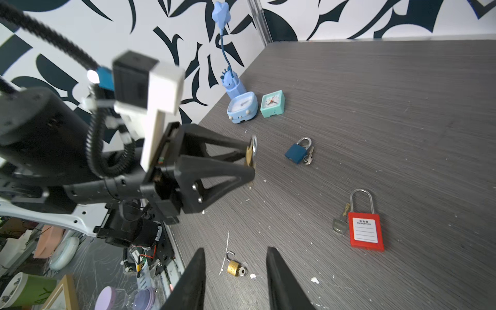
(1) In the camera view, does sliding the small open brass padlock at pixel <234, 266> toward the red padlock at pixel <366, 230> mean moving it left or right?
Solution: right
(2) If a text caption were centered exactly between the small open brass padlock at pixel <234, 266> and the red padlock at pixel <366, 230>, on which side of the caption would the small open brass padlock at pixel <234, 266> be: left or right?
Solution: left
